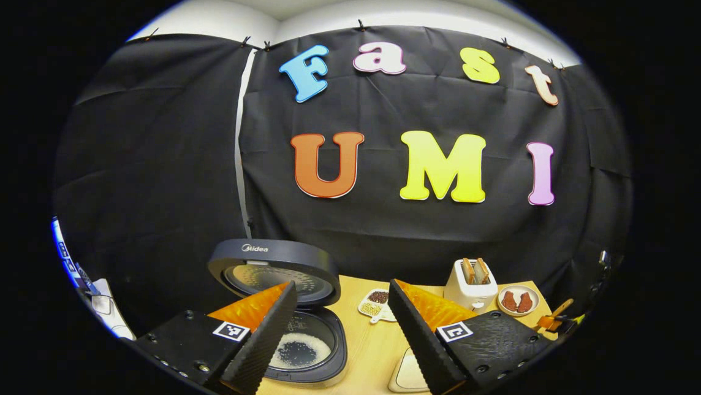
<question>What is the direct line distance between the point at <435, 305> and the point at <347, 87> (millimeters)? Format: JSON</question>
<answer>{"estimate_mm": 846}</answer>
<question>Work out how far the point at <240, 175> is from the camera's viewpoint. Answer in millimeters. Format: JSON</question>
<answer>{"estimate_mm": 827}</answer>
<question>Which of the point at <347, 87> and the point at <507, 193> is at the front, depth-wise? Format: JSON</question>
<answer>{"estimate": "point at <507, 193>"}</answer>
<question>Looking at this photo, what's the depth of the point at <219, 92> (millimeters)? Format: JSON</question>
<answer>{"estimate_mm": 613}</answer>
